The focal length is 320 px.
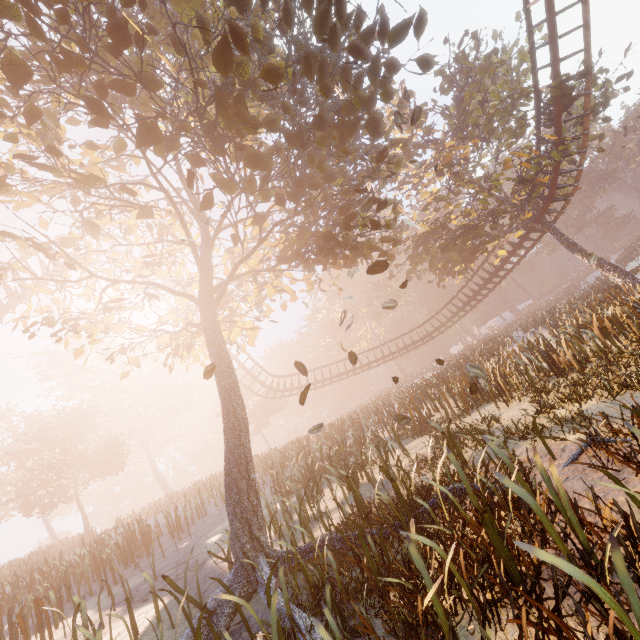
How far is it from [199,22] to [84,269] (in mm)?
5115

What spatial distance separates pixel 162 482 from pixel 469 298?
4186 cm

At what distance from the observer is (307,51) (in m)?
5.15

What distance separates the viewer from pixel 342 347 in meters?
5.85

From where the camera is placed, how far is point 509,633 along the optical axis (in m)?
2.53

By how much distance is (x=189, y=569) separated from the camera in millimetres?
7898

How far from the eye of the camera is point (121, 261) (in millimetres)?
11281

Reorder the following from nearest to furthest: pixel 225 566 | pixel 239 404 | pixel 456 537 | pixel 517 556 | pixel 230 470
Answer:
pixel 517 556
pixel 456 537
pixel 230 470
pixel 239 404
pixel 225 566

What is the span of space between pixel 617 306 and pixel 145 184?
1612 cm

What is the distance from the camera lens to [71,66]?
4676 millimetres

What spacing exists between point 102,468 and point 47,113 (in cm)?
3182

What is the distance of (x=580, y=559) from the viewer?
111 inches

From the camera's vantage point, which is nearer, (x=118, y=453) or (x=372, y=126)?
(x=372, y=126)

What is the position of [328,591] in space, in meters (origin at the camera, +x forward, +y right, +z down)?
(3.05, 0.08, 2.59)

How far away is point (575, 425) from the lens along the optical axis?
19.2 feet

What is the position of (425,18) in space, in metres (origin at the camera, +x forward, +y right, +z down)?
(5.01, 1.65, -4.72)

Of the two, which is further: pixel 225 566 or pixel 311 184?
pixel 225 566

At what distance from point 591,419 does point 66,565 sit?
15489 millimetres

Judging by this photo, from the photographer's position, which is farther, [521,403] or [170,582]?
[521,403]

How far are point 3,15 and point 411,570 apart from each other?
8934 millimetres

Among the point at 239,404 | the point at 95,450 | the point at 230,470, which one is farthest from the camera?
the point at 95,450

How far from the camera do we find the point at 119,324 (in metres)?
8.02

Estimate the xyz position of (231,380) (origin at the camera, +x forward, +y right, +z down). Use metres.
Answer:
(6.45, -1.78, 1.22)
